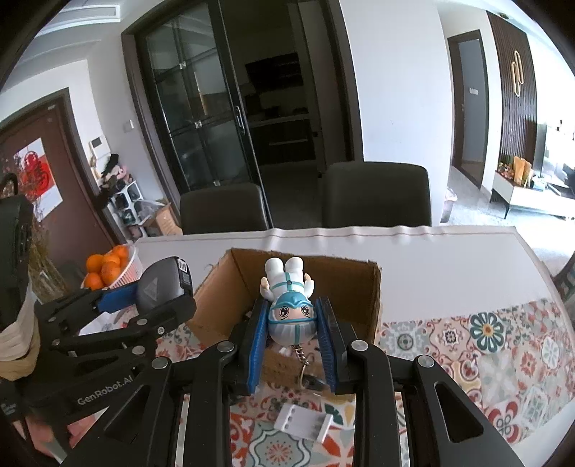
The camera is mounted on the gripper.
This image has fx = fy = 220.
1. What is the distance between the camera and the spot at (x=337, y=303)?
1.1 feet
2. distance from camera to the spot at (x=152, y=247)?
2.4 feet
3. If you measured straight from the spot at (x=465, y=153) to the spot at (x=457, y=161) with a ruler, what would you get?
0.7 feet
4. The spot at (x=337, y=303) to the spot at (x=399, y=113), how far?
4.0 feet
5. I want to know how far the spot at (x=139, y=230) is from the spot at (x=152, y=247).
4.4 feet
